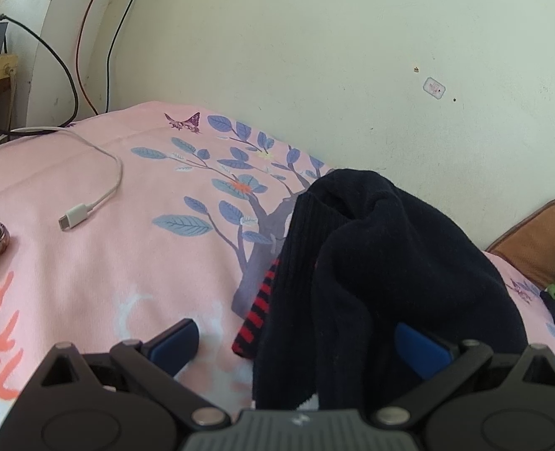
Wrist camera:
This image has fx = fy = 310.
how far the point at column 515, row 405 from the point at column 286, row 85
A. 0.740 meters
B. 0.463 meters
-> B
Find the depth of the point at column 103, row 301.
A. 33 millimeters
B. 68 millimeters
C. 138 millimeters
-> C
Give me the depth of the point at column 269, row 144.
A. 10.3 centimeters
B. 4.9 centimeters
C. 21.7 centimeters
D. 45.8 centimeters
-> D
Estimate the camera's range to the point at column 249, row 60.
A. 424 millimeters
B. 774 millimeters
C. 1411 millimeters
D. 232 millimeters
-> A
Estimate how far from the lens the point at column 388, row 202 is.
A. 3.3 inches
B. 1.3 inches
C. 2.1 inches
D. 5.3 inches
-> D
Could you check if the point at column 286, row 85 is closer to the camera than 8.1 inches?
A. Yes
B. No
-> B
